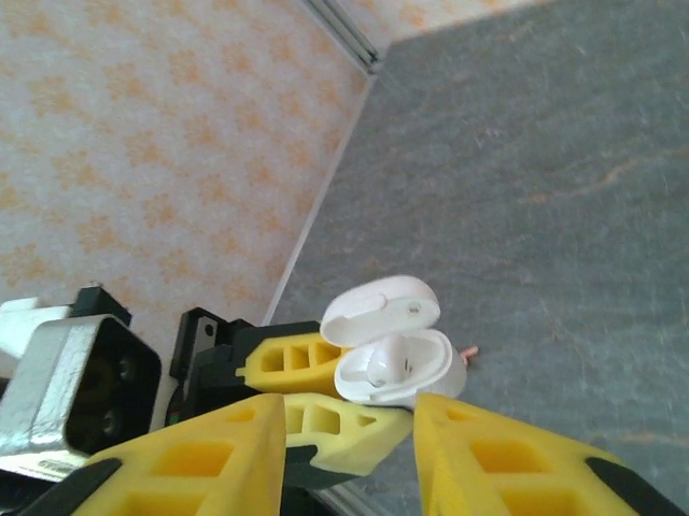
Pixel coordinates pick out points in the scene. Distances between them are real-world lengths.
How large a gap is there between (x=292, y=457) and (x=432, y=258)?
429 millimetres

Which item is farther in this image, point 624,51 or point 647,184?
point 624,51

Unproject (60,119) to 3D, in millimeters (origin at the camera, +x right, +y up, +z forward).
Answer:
(-382, 179, 553)

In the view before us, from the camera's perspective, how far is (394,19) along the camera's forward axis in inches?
30.06

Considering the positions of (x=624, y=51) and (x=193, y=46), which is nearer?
(x=624, y=51)

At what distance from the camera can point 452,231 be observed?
54.8 cm

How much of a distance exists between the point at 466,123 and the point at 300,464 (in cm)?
55.8

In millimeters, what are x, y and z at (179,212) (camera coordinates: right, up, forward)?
(-274, 68, 679)

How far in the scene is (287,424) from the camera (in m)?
0.156

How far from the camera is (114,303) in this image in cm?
15.8

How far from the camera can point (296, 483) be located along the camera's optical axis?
0.550ft

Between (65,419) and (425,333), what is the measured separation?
11.2 cm

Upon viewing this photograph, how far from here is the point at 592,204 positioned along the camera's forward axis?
0.444 m

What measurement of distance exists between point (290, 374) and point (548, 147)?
463 millimetres

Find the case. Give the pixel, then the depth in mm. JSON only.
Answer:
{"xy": [415, 371], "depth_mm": 145}

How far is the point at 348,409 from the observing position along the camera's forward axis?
0.497ft

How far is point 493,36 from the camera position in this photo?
0.636m

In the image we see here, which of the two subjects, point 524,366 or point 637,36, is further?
point 637,36
